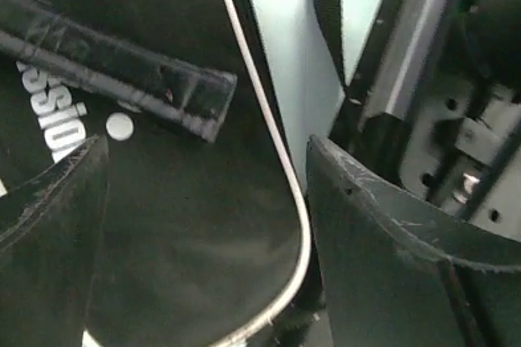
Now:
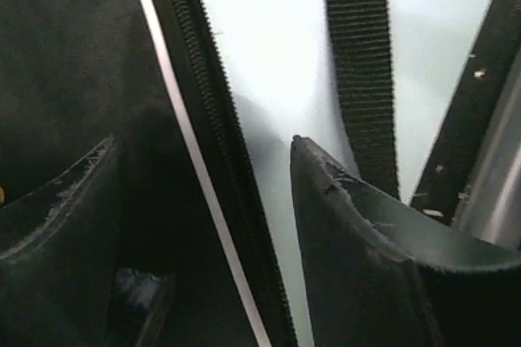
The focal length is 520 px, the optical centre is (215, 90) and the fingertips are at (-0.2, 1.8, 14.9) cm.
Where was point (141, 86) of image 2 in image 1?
out of view
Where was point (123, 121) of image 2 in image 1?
[189, 4]
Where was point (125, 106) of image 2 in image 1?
out of view
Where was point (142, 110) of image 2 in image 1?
[203, 0]
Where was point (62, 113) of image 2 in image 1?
out of view
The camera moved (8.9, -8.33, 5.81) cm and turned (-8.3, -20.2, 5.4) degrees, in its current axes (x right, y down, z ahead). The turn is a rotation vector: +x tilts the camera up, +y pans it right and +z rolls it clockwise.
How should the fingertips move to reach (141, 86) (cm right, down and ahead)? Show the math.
Same point in image 1: out of view, so can't triangulate
Depth ≈ 15.8 cm
Right of the camera = (x - centre x) × depth / focal length = (141 - 215) × 15.8 / 520 = -2.2 cm
Down from the camera = (y - centre y) × depth / focal length = (86 - 90) × 15.8 / 520 = -0.1 cm
From the fingertips = (right, down, depth) - fingertips = (-2.2, -0.1, 15.8) - (-0.2, 1.8, 14.9) = (-2.0, -1.9, 0.9) cm
Between the fingers? no
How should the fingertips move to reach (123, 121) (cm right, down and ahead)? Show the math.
Same point in image 1: (189, 4)
Lens distortion: small
Without the rotation = (189, 4) rotated by (8.3, 20.2, -5.4) degrees = (367, -88)
Parallax in x = 367 - 123 = 244 px
Pixels from centre = 367 - 215 = 152 px
Depth = (focal length × move right - pixels from centre × move ahead) / parallax = (520 × 8.9 - 152 × 5.81) / 244 = (4628 - 883.12) / 244 = 3744.88 / 244 = 15.3 cm
Right of the camera = (x - centre x) × depth / focal length = (123 - 215) × 15.3 / 520 = -2.7 cm
Down from the camera = (y - centre y) × depth / focal length = (121 - 90) × 15.3 / 520 = 0.9 cm
From the fingertips = (right, down, depth) - fingertips = (-2.7, 0.9, 15.3) - (-0.2, 1.8, 14.9) = (-2.5, -0.9, 0.4) cm
Between the fingers? maybe
